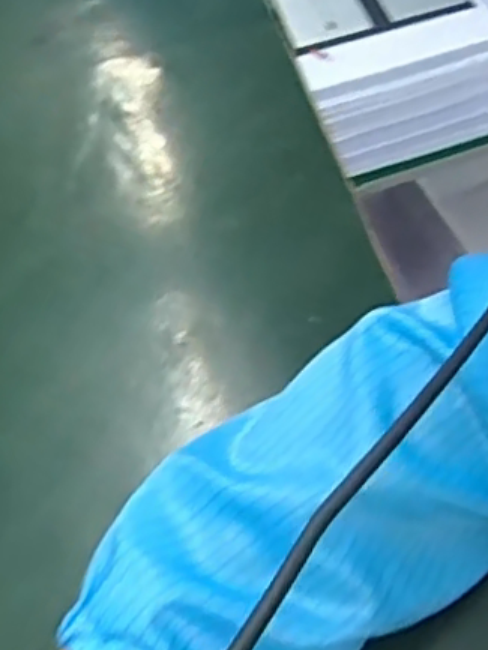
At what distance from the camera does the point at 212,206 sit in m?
0.497

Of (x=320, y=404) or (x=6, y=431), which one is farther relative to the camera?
(x=6, y=431)

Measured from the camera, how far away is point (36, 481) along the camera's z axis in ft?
1.404

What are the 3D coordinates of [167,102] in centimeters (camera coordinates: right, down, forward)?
(-4.9, -14.3, 54.0)

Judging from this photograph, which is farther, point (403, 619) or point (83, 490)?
point (83, 490)

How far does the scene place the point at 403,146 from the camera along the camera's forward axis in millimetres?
763

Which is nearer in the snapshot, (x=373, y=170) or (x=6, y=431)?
(x=6, y=431)

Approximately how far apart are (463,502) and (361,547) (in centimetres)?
4.3

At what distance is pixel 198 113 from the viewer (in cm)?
53.3

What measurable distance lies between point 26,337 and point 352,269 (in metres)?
0.177

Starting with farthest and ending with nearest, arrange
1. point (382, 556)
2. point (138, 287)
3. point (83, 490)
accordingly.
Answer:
point (138, 287) > point (83, 490) > point (382, 556)

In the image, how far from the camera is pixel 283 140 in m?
0.509

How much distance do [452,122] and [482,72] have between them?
5.7cm

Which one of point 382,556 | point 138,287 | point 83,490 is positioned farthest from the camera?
point 138,287

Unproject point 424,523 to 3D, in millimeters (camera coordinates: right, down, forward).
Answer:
(69, 75, 329)

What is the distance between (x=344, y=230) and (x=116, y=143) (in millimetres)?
157

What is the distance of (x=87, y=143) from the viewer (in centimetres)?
53.2

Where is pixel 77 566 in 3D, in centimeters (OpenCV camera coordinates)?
(-7.2, 10.6, 40.5)

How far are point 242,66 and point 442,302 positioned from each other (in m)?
0.264

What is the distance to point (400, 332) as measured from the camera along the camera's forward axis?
340mm

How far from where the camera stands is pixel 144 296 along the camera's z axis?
1.558 feet

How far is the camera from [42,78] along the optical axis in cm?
56.9
